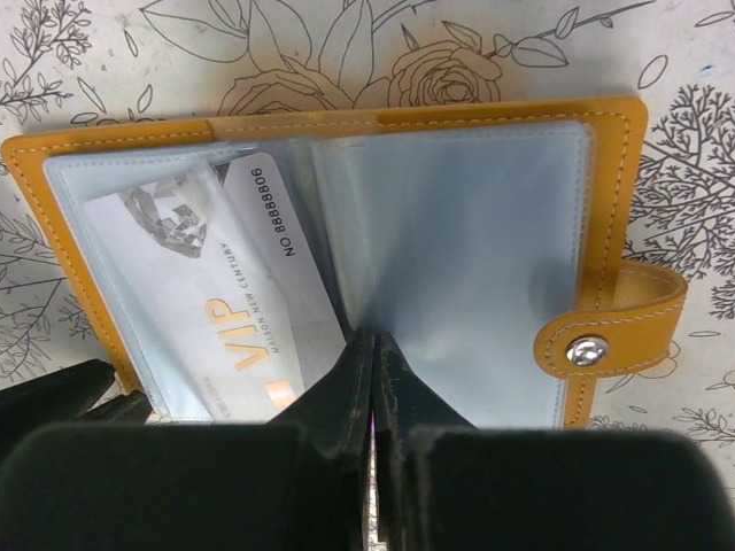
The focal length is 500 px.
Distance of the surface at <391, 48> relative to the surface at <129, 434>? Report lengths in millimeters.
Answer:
101mm
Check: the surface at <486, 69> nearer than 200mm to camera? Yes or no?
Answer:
Yes
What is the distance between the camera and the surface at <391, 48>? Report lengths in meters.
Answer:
0.111m
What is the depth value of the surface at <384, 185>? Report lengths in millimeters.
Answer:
123mm
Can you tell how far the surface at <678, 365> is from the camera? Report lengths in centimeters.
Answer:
14.1cm
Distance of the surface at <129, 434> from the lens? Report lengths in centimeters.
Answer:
3.4cm
